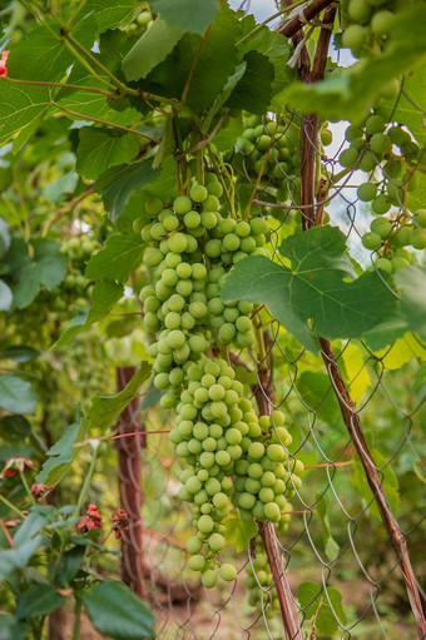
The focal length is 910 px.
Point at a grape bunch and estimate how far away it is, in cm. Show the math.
Position in the image: (209, 381)
Endpoints: (194, 182), (232, 580)
Apparent span = sqrt((232 - 194)^2 + (580 - 182)^2) = 400 px
Actual span: about 27.7 cm
Depth = focal length * actual span / apparent span = 910 * 27.7 / 400 = 63.0 cm
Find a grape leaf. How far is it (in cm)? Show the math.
Position in the image: (313, 288)
Endpoints: (232, 269), (395, 307)
Apparent span = sqrt((395 - 232)^2 + (307 - 269)^2) = 167 px
Actual span: about 10.7 cm
Depth = focal length * actual span / apparent span = 910 * 10.7 / 167 = 58.3 cm
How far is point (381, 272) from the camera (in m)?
0.569
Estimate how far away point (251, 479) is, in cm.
64.0
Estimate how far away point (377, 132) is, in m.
0.592
